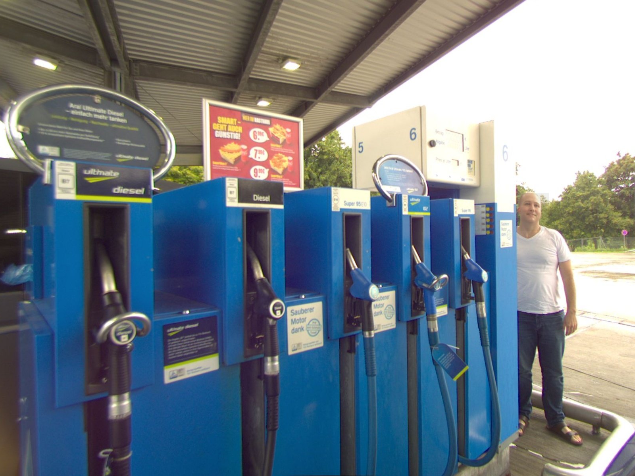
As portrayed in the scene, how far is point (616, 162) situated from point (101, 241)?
215 feet

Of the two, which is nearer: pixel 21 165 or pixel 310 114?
pixel 310 114

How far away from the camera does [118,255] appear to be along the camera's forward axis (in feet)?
4.78

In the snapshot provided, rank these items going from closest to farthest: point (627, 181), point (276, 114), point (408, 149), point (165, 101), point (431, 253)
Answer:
point (165, 101), point (276, 114), point (408, 149), point (431, 253), point (627, 181)

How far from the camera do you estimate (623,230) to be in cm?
4663

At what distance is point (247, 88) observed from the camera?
1475 mm

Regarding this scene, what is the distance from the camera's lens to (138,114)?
1.03 m

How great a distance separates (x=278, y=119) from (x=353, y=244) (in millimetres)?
811

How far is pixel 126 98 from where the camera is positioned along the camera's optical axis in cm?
104

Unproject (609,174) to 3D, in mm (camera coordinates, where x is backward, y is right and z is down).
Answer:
(-49046, 37510, -7843)

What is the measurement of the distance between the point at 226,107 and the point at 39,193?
3.59ft

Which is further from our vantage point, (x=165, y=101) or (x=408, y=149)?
(x=408, y=149)

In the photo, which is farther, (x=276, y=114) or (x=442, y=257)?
(x=442, y=257)

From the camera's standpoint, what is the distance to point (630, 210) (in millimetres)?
49732

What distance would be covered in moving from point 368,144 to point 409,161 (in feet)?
1.43

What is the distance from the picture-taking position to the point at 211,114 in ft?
4.82

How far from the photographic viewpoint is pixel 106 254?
4.92ft

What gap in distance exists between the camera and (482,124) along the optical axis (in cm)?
211

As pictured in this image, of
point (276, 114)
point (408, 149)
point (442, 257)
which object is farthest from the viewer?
point (442, 257)

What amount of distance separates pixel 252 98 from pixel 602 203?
57269 mm

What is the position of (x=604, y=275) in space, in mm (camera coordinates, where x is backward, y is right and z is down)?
(-14425, 10814, 1375)

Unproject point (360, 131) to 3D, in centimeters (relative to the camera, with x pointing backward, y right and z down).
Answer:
(-225, 25, -59)

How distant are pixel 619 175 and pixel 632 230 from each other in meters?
9.45
